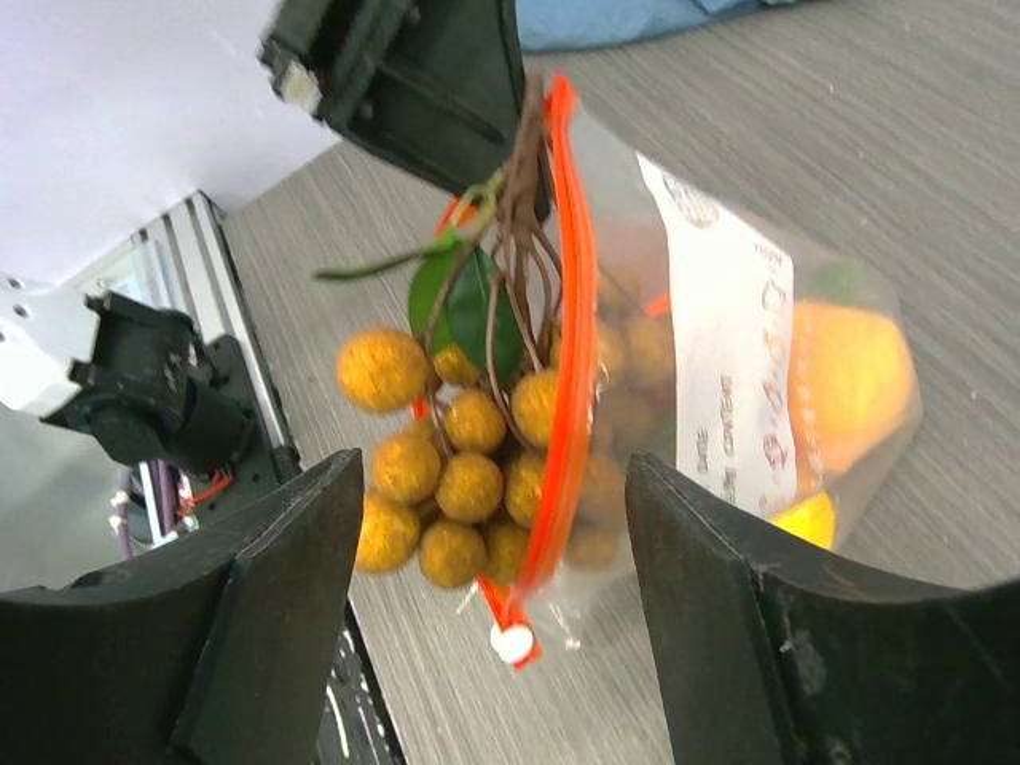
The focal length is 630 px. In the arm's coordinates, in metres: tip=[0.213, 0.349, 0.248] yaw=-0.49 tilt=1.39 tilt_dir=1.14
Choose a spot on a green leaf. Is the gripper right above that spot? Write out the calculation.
Green leaf: pixel (469, 295)
Where the gripper would land: (541, 520)
Gap right in the image ≈ -0.016 m
Gap up in the image ≈ 0.070 m
Image right, in the arm's axes = (cos(yaw), sin(yaw)) = (cos(-0.49), sin(-0.49)) = (0.882, -0.471)
Image up, in the arm's axes = (-sin(yaw), cos(yaw)) = (0.471, 0.882)
Move = gap right · image right + gap up · image up = -0.016 · (0.882, -0.471) + 0.070 · (0.471, 0.882) = (0.019, 0.069) m
Goal = tip + move = (0.213, 0.349) + (0.019, 0.069) = (0.232, 0.418) m
Length of the move = √(0.019² + 0.069²) = 0.072 m
Lined up (within 0.02 m)? 0.072 ≥ 0.02, so no
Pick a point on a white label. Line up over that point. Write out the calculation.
White label: pixel (730, 278)
Where the gripper would land: (541, 520)
Gap right in the image ≈ 0.066 m
Gap up in the image ≈ 0.075 m
Image right, in the arm's axes = (cos(yaw), sin(yaw)) = (cos(-0.49), sin(-0.49)) = (0.882, -0.471)
Image up, in the arm's axes = (-sin(yaw), cos(yaw)) = (0.471, 0.882)
Move = gap right · image right + gap up · image up = 0.066 · (0.882, -0.471) + 0.075 · (0.471, 0.882) = (0.094, 0.035) m
Goal = tip + move = (0.213, 0.349) + (0.094, 0.035) = (0.307, 0.384) m
Length of the move = √(0.094² + 0.035²) = 0.100 m
Lined up before the move (within 0.02 m)? 0.100 ≥ 0.02, so no
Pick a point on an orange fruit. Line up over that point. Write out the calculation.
Orange fruit: pixel (831, 413)
Where the gripper would land: (541, 520)
Gap right in the image ≈ 0.097 m
Gap up in the image ≈ 0.046 m
Image right, in the arm's axes = (cos(yaw), sin(yaw)) = (cos(-0.49), sin(-0.49)) = (0.882, -0.471)
Image up, in the arm's axes = (-sin(yaw), cos(yaw)) = (0.471, 0.882)
Move = gap right · image right + gap up · image up = 0.097 · (0.882, -0.471) + 0.046 · (0.471, 0.882) = (0.107, -0.005) m
Goal = tip + move = (0.213, 0.349) + (0.107, -0.005) = (0.320, 0.344) m
Length of the move = √(0.107² + (-0.005)²) = 0.107 m
Lined up before the move (within 0.02 m)? 0.107 ≥ 0.02, so no
